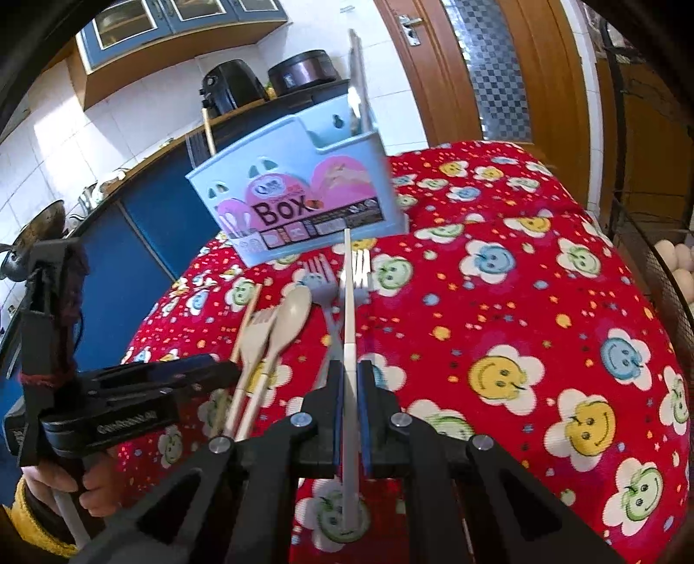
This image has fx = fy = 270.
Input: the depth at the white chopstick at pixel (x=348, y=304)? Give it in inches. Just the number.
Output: 6.0
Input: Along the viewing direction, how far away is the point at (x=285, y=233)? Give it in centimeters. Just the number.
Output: 24.6
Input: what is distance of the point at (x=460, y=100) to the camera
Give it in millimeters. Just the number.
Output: 887
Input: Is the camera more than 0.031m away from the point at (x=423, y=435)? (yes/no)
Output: Yes
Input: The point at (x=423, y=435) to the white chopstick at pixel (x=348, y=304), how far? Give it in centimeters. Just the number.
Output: 9.2
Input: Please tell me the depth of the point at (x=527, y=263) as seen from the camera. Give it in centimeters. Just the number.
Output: 15.0
